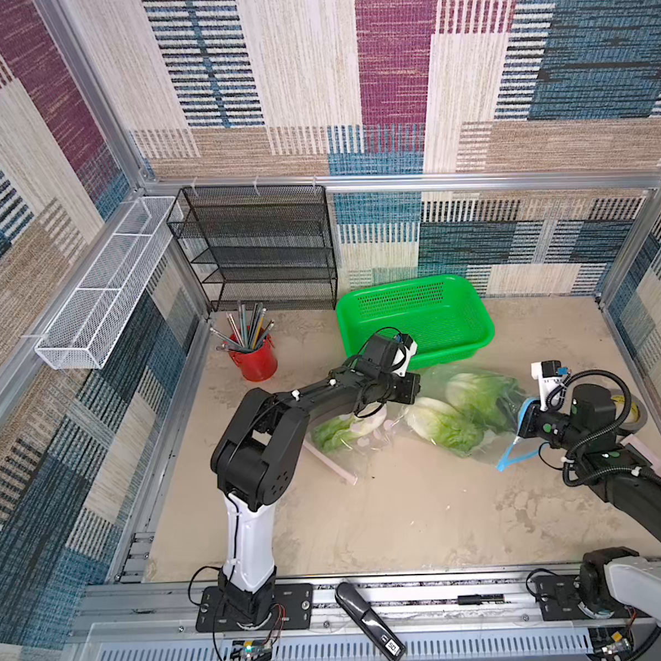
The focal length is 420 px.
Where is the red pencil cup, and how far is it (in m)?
(259, 364), 1.060 m
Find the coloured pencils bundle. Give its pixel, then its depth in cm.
(255, 334), 102.3 cm
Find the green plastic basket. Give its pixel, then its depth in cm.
(441, 317), 119.0 cm
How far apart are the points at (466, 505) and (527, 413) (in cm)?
25.6
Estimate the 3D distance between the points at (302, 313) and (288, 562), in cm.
65.6
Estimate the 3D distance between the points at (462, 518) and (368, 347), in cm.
39.9
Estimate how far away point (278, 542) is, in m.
0.822
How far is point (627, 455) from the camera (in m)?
0.641
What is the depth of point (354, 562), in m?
0.797
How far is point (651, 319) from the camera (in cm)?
105.7
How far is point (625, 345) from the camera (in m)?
1.176
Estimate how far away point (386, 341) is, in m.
0.781
